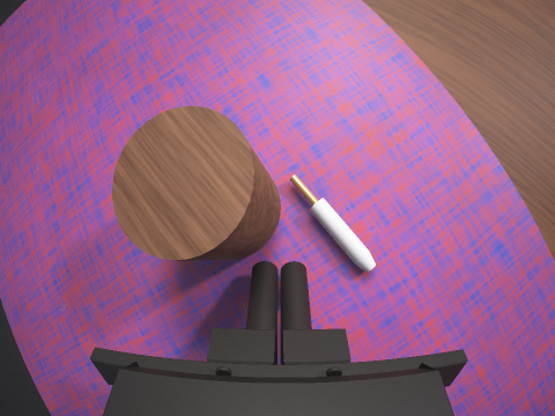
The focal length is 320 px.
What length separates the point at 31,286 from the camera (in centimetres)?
17.5

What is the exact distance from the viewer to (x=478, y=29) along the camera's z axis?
0.524 ft

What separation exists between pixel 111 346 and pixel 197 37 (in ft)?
0.644

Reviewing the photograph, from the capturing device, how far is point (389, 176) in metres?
0.154

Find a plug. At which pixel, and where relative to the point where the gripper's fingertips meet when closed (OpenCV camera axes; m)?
(337, 228), offset (0.026, -0.020, -0.004)

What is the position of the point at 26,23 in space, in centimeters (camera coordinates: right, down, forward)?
(-26.1, -19.0, 22.6)

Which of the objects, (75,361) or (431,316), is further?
(75,361)

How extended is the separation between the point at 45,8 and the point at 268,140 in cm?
28.8

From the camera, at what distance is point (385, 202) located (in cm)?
15.3

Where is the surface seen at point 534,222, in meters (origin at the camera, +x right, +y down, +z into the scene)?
(0.141, 0.008, 0.139)

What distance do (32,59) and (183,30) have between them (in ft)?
0.522

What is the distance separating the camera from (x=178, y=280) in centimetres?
16.1

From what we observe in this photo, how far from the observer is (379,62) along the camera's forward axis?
0.539ft

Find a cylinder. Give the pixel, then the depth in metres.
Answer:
(194, 188), 0.100 metres

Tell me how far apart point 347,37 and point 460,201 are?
11.2 cm

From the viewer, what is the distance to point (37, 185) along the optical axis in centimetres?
18.6

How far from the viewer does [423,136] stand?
0.507 feet

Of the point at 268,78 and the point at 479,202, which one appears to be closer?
the point at 479,202
